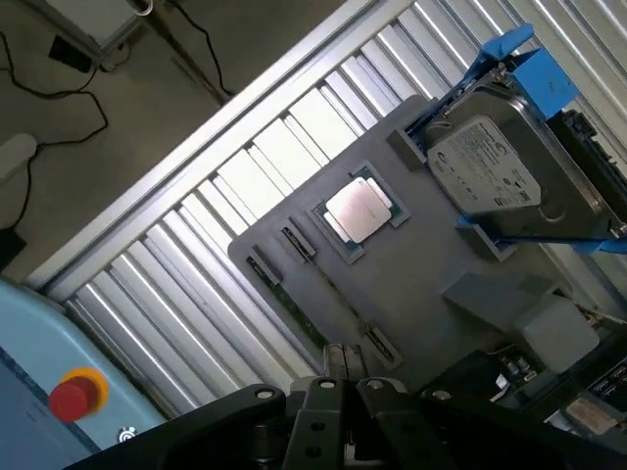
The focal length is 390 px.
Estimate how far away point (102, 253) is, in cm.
32.6
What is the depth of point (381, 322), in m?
0.321
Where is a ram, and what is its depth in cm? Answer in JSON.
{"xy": [291, 305], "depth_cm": 31.3}
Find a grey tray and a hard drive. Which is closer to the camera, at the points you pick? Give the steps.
Grey tray: pixel (421, 260), depth ≈ 31.9 cm
Hard drive: pixel (496, 176), depth ≈ 22.8 cm
Compare the depths: 22.8 < 31.9
Closer to the camera: hard drive
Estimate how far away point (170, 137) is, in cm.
115.9
